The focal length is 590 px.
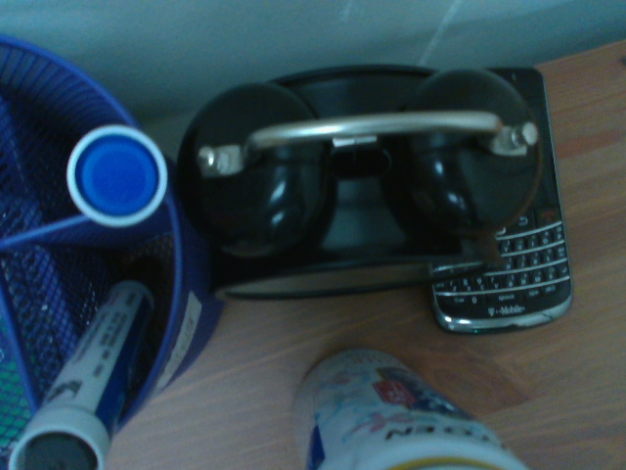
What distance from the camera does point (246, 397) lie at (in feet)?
0.863

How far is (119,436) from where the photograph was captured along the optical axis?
26.1cm

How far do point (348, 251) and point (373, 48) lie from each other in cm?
18.6

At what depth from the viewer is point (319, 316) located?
0.877 ft

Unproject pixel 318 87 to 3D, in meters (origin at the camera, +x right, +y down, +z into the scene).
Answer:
(0.001, -0.038, 0.158)

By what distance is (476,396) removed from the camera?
0.267 m

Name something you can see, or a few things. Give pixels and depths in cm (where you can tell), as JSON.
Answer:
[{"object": "black keypad phone", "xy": [509, 274], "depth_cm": 25.9}, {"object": "black twin-bell alarm clock", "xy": [357, 181], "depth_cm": 15.1}, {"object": "can", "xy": [392, 416]}]

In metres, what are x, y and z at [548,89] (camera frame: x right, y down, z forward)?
(0.112, -0.067, 0.286)

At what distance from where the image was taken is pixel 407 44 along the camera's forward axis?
1.017 feet

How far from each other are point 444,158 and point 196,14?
160mm

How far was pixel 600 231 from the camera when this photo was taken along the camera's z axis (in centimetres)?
27.8

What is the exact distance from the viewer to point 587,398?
26.9 centimetres

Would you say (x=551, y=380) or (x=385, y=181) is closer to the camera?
(x=385, y=181)

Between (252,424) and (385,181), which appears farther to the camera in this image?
(252,424)

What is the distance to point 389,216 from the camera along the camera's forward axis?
0.497 ft

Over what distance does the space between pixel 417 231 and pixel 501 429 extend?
15.5cm

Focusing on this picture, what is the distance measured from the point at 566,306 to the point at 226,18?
0.636 feet

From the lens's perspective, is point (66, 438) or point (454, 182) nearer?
point (66, 438)
